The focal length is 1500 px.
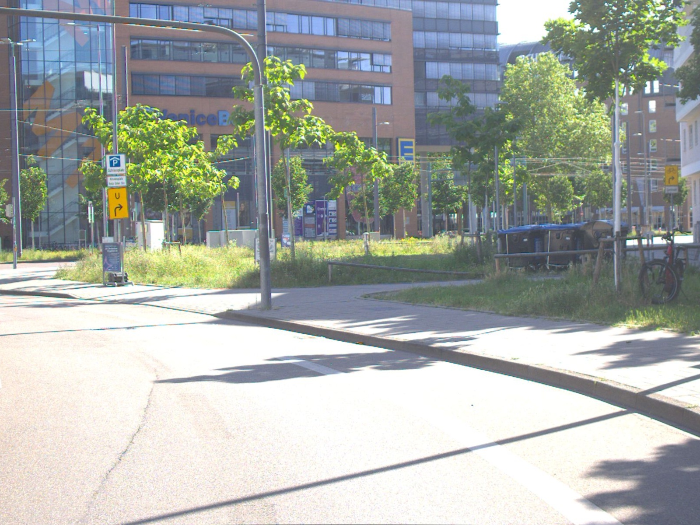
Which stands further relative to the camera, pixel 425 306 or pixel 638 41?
pixel 425 306

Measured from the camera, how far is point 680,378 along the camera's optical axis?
1339cm

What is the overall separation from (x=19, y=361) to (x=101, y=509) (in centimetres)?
1038

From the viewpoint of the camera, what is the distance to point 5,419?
490 inches

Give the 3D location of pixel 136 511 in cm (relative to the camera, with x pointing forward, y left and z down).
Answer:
(840, 120, 139)

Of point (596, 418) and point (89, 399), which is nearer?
point (596, 418)

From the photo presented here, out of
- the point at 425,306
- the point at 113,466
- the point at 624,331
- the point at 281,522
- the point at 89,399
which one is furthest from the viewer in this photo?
the point at 425,306

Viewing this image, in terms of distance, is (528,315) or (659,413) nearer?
(659,413)

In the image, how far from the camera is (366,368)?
55.4 feet

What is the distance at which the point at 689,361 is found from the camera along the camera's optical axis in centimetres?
1477

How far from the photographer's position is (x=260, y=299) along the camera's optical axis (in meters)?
31.7

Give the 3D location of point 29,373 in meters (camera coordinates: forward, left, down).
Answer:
(16.81, 3.59, 1.24)

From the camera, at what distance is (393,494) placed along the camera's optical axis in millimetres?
8744

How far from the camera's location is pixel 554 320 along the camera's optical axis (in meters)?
21.5

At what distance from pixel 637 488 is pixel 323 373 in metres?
7.78

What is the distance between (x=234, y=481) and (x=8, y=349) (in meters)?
11.5

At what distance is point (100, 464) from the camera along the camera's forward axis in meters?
9.95

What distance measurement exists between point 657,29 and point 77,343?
9936mm

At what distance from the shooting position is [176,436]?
11317mm

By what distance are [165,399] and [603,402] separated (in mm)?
4031

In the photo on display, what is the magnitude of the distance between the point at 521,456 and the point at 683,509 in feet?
6.26

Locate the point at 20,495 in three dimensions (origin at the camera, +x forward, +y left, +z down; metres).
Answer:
(8.78, 1.93, 1.36)

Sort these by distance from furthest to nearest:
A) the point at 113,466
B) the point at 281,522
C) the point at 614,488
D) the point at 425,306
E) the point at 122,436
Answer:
the point at 425,306 > the point at 122,436 > the point at 113,466 > the point at 614,488 > the point at 281,522
